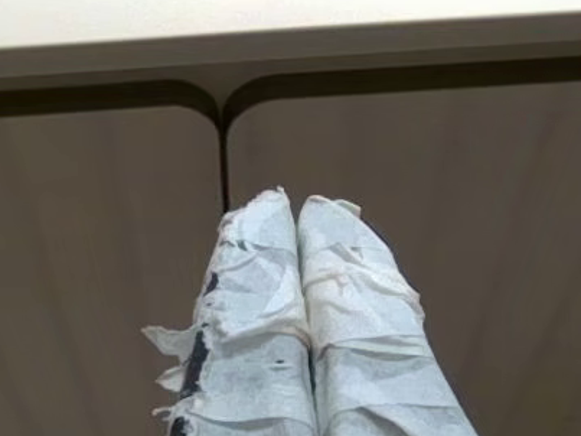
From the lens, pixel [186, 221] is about 44.6 cm away.
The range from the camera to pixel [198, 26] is 36.1 cm.
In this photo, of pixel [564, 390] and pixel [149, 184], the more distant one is pixel [564, 390].
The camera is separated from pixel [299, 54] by 37.3 cm.
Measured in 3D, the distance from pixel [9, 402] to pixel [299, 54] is 32.2 cm.
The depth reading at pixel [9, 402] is 57.2 cm.
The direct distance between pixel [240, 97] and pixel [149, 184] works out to 6.1 cm.
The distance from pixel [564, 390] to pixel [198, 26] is 39.2 cm.
